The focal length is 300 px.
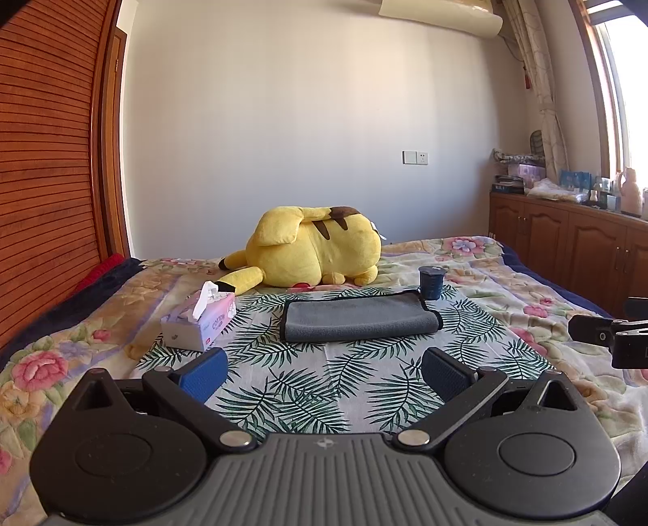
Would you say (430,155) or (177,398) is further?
(430,155)

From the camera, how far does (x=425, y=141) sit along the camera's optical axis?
163.6 cm

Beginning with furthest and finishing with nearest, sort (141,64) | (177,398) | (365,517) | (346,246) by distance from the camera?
(141,64) → (346,246) → (177,398) → (365,517)

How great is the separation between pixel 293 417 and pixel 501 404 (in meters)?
0.280

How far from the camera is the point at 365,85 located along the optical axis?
1501mm

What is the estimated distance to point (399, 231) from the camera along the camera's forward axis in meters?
1.804

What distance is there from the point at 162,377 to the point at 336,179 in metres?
1.711

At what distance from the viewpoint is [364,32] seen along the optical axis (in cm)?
137.0

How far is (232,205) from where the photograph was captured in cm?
167.5

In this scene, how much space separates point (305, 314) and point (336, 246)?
273mm

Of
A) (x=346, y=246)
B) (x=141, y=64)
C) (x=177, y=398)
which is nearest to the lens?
(x=177, y=398)

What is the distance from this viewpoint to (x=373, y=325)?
502 mm

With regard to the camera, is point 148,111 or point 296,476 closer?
point 296,476

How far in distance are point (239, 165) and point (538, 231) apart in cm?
171.6

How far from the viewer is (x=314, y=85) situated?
1482mm

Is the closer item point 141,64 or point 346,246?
point 346,246

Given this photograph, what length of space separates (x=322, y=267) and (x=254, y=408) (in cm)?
50.8

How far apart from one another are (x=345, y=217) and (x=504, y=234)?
1.363 metres

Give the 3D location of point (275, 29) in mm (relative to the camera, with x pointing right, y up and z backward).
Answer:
(-310, 1504, -1324)

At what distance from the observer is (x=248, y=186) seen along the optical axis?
5.400 feet

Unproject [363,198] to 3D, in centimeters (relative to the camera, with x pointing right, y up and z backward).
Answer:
(21.8, 48.1, -172.5)

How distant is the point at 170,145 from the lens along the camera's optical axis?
1507mm

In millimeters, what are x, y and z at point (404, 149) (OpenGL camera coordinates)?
(463, 782, -1645)
